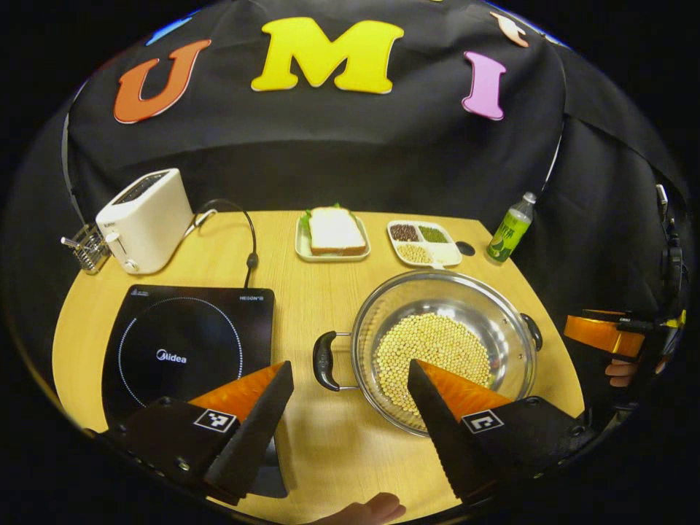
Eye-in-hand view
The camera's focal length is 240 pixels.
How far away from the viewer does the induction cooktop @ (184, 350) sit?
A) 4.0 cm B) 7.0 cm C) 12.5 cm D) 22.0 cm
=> D
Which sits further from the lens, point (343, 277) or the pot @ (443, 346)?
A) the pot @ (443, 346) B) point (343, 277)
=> B
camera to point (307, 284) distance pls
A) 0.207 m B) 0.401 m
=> B
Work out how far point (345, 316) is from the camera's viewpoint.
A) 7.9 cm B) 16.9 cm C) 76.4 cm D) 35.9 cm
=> D
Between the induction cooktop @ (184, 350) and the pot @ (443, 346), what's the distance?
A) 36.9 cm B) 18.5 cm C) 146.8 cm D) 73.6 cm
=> A
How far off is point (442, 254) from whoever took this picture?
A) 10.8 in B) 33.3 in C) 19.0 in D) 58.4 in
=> C
